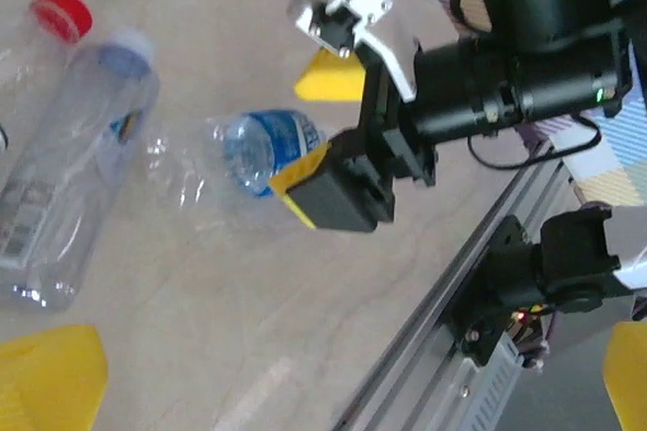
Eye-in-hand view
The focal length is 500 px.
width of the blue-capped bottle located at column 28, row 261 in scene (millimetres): 59
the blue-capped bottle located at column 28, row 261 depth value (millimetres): 241
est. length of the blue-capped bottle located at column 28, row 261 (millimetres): 176
